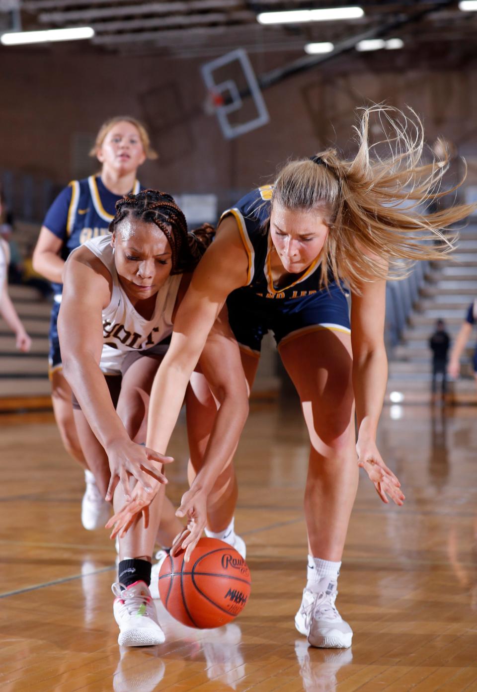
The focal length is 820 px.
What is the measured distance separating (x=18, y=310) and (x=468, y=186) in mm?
10349

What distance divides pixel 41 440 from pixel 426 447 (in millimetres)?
3782

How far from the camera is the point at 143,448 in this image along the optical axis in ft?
6.50

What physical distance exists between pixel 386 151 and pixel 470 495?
256 cm

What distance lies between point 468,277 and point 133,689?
1568 cm

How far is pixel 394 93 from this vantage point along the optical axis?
693 inches

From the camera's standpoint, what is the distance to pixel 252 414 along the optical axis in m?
12.9

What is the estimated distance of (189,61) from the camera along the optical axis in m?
18.2

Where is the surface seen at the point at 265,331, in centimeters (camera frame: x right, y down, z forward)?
(9, -5, 289)

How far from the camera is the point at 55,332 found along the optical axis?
4258mm

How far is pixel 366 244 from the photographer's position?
2.36 meters

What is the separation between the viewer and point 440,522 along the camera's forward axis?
4105mm

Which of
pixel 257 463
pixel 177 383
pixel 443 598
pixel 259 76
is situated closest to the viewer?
pixel 177 383

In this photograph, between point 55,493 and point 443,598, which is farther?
point 55,493

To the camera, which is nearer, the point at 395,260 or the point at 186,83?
the point at 395,260

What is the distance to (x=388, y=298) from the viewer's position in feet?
51.3

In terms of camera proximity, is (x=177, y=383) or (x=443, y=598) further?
(x=443, y=598)

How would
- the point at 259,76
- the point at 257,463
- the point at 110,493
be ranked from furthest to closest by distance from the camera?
1. the point at 259,76
2. the point at 257,463
3. the point at 110,493

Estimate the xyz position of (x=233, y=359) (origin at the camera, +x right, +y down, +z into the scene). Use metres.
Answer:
(-0.02, 0.04, 2.47)

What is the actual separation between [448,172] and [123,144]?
15.1m

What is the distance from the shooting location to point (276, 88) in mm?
17984

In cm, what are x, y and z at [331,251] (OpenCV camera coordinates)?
(26, -27, 234)

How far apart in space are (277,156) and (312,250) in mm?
16104
